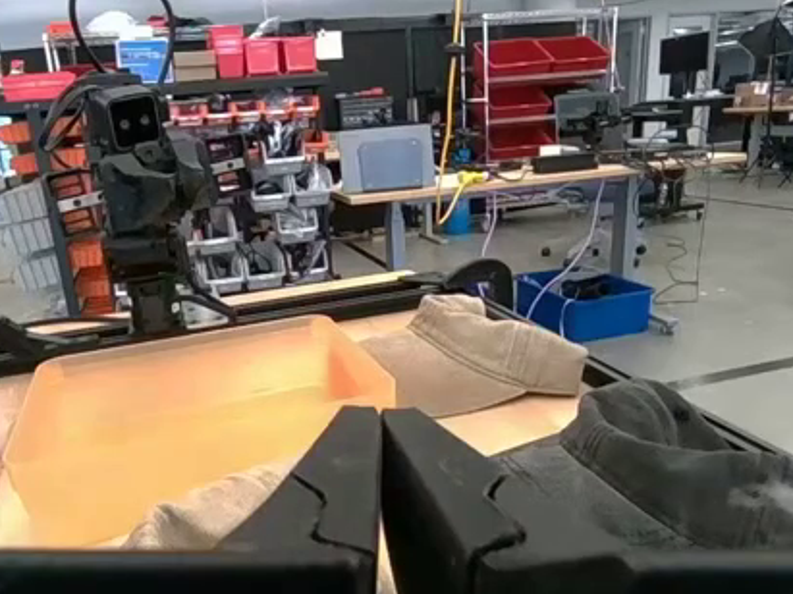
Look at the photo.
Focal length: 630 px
From the wrist camera, does the hat seen at x=464, y=359 show up left or right of the gripper? Use a full sentence.
=> The lateral correction needed for the hat seen at x=464, y=359 is to the right.
